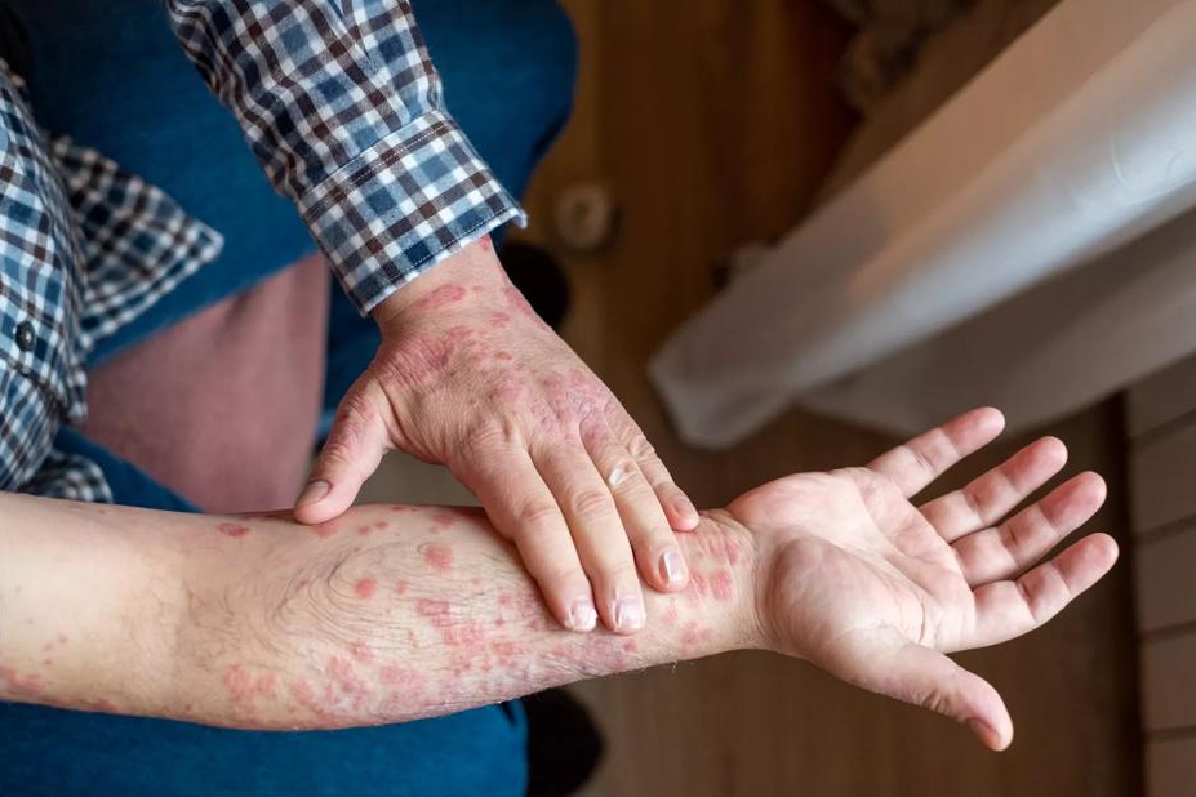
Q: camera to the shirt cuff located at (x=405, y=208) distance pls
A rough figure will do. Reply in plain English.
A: The camera is 80 centimeters from the shirt cuff located at (x=405, y=208).
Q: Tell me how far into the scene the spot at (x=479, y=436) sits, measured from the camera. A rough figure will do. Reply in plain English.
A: Roughly 77 centimeters from the viewpoint.
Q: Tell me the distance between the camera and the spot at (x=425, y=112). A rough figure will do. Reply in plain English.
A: Depth: 81 centimeters.
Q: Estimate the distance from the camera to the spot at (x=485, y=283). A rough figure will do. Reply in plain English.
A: The camera is 82 centimeters from the spot at (x=485, y=283).
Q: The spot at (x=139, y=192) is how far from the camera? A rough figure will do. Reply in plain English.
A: I'd say 88 centimeters.
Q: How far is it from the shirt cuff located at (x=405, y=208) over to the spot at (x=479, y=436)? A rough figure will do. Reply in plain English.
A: Looks like 13 centimeters.
